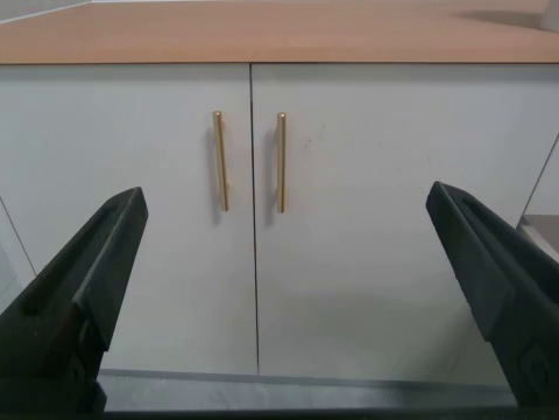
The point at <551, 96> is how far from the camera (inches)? ~19 inches
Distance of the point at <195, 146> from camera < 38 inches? yes
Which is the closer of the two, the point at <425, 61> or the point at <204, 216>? the point at <425, 61>
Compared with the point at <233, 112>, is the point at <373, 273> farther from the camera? yes
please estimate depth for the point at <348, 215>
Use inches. ~23 inches
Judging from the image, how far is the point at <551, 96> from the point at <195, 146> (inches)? ~18 inches
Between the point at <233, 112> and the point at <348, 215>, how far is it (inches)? ~9 inches
